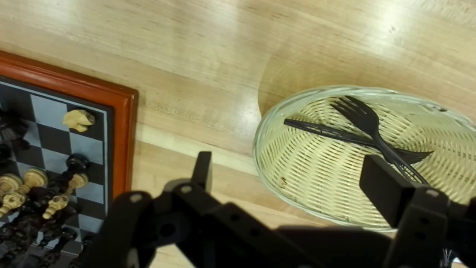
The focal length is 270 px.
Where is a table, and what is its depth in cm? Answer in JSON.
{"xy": [178, 93], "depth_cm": 30.0}
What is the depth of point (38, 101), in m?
0.304
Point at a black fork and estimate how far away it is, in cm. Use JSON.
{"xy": [366, 119], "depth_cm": 28.0}
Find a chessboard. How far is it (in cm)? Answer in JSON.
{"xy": [124, 149], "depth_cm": 33.5}
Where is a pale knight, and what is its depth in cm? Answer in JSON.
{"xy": [78, 120], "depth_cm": 30.3}
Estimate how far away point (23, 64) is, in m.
0.290
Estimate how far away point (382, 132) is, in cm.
29.9
